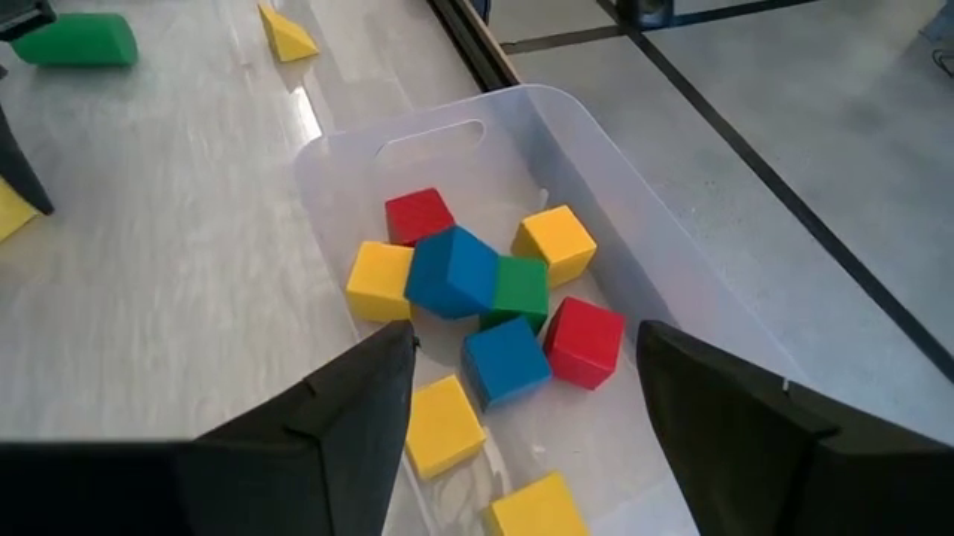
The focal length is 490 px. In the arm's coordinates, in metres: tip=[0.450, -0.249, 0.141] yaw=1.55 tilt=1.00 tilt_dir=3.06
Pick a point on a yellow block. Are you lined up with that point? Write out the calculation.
Yellow block: at (444, 432)
Spot straight below the gripper: (469, 488)
Error right in the picture ≈ -0.013 m
Error up in the picture ≈ 0.013 m
Picture right, in the arm's axes = (cos(yaw), sin(yaw)) = (cos(1.55), sin(1.55)) = (0.021, 1.000)
Picture up, in the arm's axes = (-sin(yaw), cos(yaw)) = (-1.000, 0.021)
Move = error right × picture right + error up × picture up = -0.013 × (0.021, 1.000) + 0.013 × (-1.000, 0.021) = (-0.013, -0.013) m
Goal = tip + move = (0.450, -0.249) + (-0.013, -0.013) = (0.437, -0.262) m
Distance to move = √((-0.013)² + (-0.013)²) = 0.018 m
Lined up (within 0.02 m)? 0.018 < 0.02, so yes
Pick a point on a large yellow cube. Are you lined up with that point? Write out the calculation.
Large yellow cube: at (379, 304)
Spot straight below the gripper: (469, 488)
Error right in the picture ≈ -0.047 m
Error up in the picture ≈ 0.073 m
Picture right, in the arm's axes = (cos(yaw), sin(yaw)) = (cos(1.55), sin(1.55)) = (0.021, 1.000)
Picture up, in the arm's axes = (-sin(yaw), cos(yaw)) = (-1.000, 0.021)
Move = error right × picture right + error up × picture up = -0.047 × (0.021, 1.000) + 0.073 × (-1.000, 0.021) = (-0.074, -0.045) m
Goal = tip + move = (0.450, -0.249) + (-0.074, -0.045) = (0.376, -0.294) m
Distance to move = √((-0.074)² + (-0.045)²) = 0.087 m
Lined up (within 0.02 m)? 0.087 ≥ 0.02, so no
